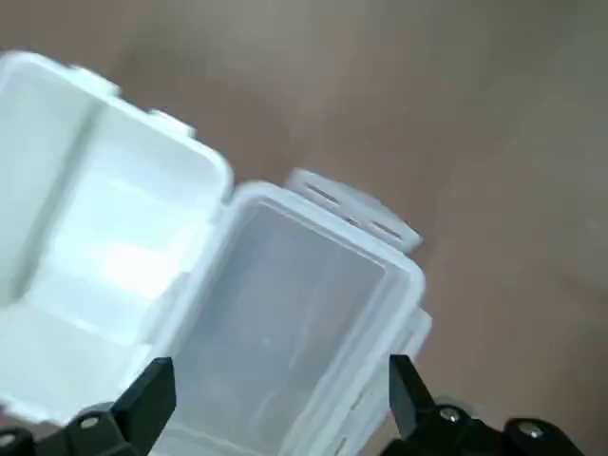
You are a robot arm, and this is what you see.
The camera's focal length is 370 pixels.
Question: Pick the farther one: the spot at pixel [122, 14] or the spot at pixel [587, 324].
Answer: spot at pixel [587, 324]

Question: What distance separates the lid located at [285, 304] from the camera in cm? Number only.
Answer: 36.1

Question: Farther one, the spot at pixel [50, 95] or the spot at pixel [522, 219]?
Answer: spot at pixel [522, 219]

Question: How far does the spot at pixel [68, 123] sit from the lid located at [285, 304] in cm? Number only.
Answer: 24.4

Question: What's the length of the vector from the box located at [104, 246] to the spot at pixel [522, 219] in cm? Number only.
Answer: 40.4

